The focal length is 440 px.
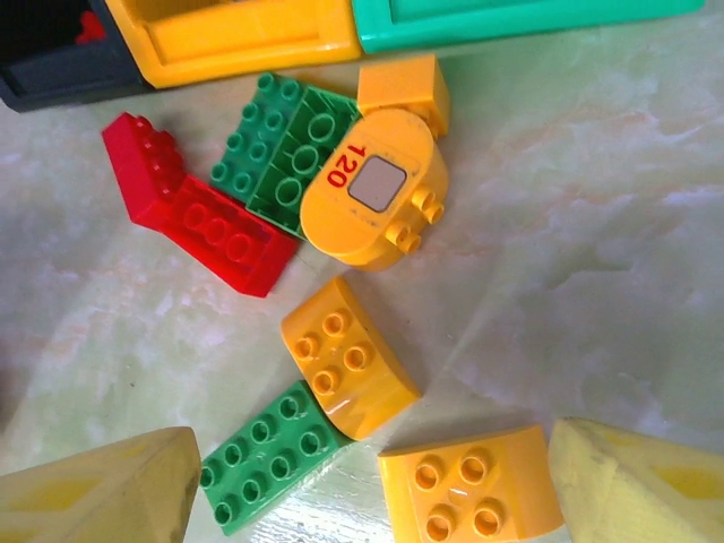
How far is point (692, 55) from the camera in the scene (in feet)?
0.539

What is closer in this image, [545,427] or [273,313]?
[545,427]

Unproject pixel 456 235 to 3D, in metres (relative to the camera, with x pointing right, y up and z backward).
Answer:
(0.038, 0.015, -0.185)

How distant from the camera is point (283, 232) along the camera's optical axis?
0.196m

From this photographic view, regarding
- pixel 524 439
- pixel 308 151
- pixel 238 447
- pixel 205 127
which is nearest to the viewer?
pixel 524 439

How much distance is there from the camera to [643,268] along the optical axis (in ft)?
0.515

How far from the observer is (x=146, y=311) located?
240 mm

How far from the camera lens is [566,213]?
0.170m

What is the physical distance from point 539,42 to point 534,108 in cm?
3.1

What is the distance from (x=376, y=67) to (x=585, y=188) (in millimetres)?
96

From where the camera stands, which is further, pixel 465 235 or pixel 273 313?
pixel 273 313

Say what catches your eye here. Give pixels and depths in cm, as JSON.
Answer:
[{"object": "red brick", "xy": [192, 209], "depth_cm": 21.3}, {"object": "green brick", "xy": [269, 453], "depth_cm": 17.6}, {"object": "green plate", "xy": [289, 147], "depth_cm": 20.4}]

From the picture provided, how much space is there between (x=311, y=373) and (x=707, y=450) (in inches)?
5.40

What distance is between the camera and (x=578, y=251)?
16.6 centimetres

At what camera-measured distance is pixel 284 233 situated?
0.641 feet

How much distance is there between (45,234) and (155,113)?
11.0 cm

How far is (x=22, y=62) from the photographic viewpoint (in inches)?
10.07

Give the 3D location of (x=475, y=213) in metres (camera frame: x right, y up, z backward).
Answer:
(0.046, 0.025, -0.184)
